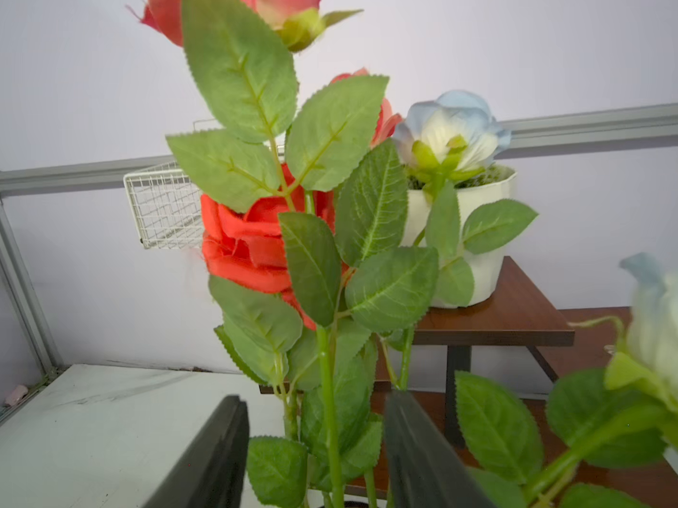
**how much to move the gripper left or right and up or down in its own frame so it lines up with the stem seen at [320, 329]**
2 mm to the right, then 24 mm down.

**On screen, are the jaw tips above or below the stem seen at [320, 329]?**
Below.

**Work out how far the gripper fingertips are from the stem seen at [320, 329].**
About 61 mm.

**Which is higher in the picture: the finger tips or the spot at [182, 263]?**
The spot at [182, 263].

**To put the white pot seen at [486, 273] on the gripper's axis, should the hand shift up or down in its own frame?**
Down.

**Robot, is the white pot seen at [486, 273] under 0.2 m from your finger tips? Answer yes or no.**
No.

